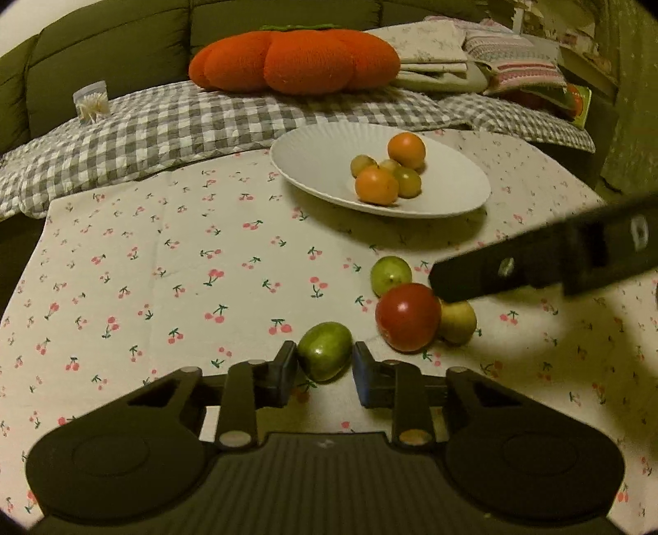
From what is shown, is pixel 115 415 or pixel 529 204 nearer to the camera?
pixel 115 415

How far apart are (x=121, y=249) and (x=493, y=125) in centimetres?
59.8

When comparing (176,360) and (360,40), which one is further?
(360,40)

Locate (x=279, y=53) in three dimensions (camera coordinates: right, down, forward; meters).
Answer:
(-0.060, -0.297, 0.326)

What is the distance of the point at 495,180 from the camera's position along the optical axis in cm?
34.0

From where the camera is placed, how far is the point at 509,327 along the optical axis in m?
0.179

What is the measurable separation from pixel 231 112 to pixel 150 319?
11.97 inches

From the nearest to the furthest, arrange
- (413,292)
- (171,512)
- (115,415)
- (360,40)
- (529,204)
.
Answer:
(171,512) < (115,415) < (413,292) < (529,204) < (360,40)

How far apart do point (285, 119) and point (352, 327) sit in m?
0.312

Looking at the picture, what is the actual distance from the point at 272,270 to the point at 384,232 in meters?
0.096

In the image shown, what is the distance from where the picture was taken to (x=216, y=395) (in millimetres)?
90

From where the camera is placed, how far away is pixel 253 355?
0.168 m

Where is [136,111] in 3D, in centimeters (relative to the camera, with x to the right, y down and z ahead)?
(-29.3, -25.6, 35.8)

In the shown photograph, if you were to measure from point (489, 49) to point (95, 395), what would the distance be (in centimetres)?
93.0

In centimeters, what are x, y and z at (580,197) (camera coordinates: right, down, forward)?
(38.4, -11.9, 33.0)

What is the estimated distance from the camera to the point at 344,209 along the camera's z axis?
26.5cm

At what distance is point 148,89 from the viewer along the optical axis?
57.9 centimetres

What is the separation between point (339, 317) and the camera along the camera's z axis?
0.619ft

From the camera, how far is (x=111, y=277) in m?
0.207

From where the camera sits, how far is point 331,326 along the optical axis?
0.152m

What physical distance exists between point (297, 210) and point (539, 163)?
42.2 centimetres

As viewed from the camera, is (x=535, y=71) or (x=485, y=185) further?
(x=535, y=71)

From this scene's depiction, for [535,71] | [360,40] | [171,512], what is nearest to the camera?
[171,512]
